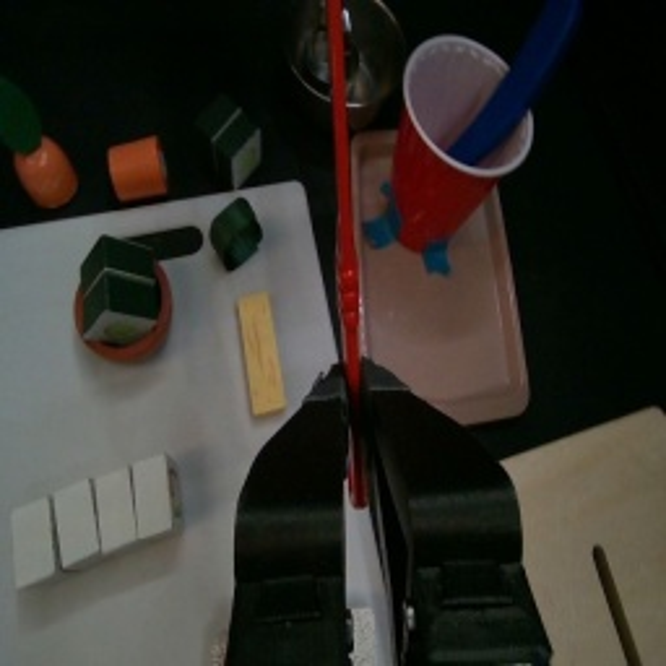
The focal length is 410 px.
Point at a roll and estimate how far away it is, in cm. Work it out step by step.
Pixel: (92, 521)
Opposite edges: (55, 527), (93, 522)
Apparent size = sqrt((93 - 55)^2 + (527 - 522)^2) = 38 px
Real size ≈ 2.2 cm
Depth = focal length * real size / apparent size = 410 * 2.2 / 38 = 23.7 cm
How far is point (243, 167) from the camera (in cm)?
37.0
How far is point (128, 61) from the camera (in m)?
0.409
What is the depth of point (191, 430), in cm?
30.8
